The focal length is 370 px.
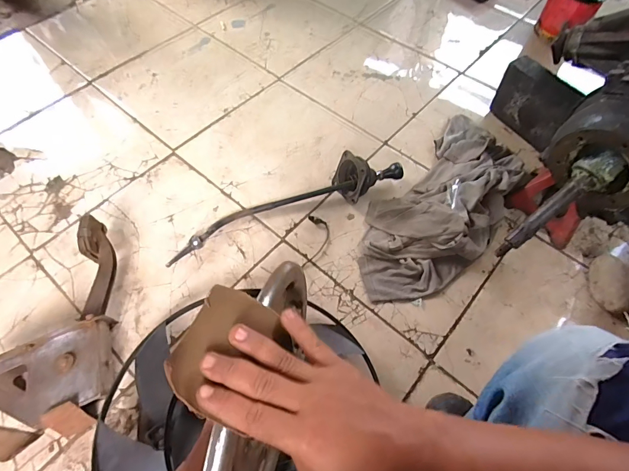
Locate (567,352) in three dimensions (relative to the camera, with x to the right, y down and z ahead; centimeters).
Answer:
(22.7, 10.5, 32.8)

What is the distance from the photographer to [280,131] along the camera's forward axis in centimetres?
99.3

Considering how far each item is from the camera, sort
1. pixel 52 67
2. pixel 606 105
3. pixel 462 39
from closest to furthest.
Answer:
pixel 606 105 → pixel 52 67 → pixel 462 39

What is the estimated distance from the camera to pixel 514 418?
0.340m

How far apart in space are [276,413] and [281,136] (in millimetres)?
830

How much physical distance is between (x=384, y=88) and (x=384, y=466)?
102.3 cm

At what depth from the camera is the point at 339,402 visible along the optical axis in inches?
10.65

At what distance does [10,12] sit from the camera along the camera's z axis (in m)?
1.154

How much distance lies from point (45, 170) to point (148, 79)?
0.374 meters

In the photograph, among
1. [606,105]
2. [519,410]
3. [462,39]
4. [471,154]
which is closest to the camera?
[519,410]

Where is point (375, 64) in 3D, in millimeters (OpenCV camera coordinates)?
(187, -520, 1113)

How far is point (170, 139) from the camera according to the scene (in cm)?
96.0

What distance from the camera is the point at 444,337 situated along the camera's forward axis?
0.738 m

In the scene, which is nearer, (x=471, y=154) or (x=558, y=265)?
(x=558, y=265)

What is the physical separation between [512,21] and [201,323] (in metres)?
1.422

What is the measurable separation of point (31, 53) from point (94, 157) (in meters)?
0.464

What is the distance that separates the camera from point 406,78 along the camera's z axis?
1081 millimetres

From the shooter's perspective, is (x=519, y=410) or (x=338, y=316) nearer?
(x=519, y=410)

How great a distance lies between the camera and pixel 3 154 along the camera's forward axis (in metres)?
0.934

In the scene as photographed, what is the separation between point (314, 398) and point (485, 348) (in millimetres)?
567

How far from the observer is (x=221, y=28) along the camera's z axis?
3.825ft

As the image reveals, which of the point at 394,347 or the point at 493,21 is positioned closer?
the point at 394,347

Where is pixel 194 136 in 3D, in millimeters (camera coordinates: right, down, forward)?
(-318, -263, 969)
